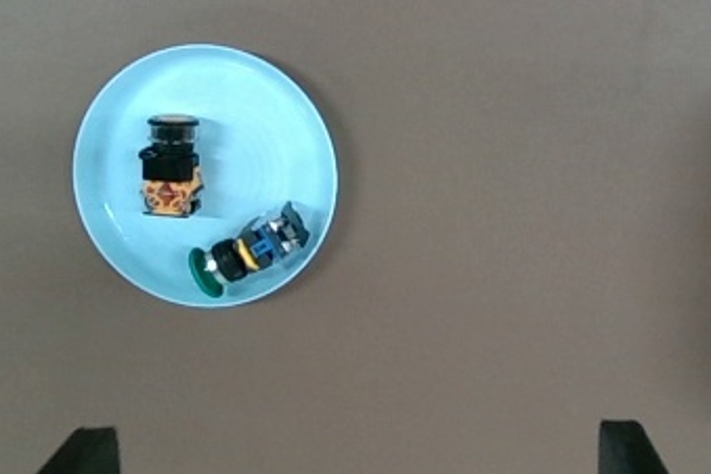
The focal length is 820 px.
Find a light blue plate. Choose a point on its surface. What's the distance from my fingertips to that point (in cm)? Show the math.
Where the fingertips would meet: pixel (364, 442), depth ≈ 16.4 cm
Light blue plate: pixel (267, 152), depth ≈ 57.2 cm
Ahead = object depth − fingertip depth = 57.2 − 16.4 = 40.8 cm
Right of the fingertips ≈ -9.4 cm
Down from the fingertips ≈ -5.0 cm
Distance = √(ahead² + right² + down²) = √(40.8² + (-9.4)² + (-5.0)²) = 42.2 cm
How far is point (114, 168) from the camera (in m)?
0.57
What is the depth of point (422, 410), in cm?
59.4
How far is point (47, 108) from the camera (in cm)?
57.6
